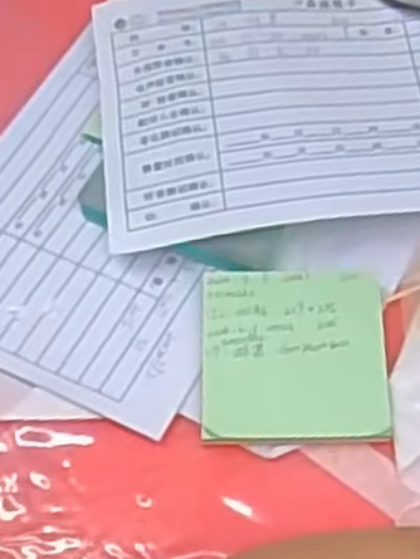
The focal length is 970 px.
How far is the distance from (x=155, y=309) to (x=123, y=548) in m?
0.11

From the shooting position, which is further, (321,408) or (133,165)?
(133,165)

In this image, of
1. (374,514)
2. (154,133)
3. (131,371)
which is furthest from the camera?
(154,133)

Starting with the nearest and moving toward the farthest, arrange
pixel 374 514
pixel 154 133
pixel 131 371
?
pixel 374 514 < pixel 131 371 < pixel 154 133

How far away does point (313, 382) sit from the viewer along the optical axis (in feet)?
1.30

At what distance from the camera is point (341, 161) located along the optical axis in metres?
0.43

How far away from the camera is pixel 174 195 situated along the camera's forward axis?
434mm

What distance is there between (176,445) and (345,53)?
20.7 cm

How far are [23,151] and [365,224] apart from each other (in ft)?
0.55

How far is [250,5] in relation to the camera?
0.48 metres

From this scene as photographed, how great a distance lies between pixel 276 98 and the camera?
452 millimetres

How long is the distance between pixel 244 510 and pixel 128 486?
47 mm

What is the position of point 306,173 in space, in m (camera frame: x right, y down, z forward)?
(0.043, -0.047, 0.433)

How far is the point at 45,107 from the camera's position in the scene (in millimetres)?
489

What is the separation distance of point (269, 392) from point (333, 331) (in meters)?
0.04

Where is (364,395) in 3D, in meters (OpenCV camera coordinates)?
(0.063, 0.047, 0.391)

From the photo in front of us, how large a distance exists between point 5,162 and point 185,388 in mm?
152

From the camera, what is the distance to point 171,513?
0.38 meters

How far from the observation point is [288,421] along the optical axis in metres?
0.39

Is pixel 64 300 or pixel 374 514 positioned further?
pixel 64 300

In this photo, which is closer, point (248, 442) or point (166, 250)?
point (248, 442)

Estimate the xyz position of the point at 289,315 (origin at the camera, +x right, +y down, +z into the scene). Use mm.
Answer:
(34, 15, 408)

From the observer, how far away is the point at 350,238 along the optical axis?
0.44 metres
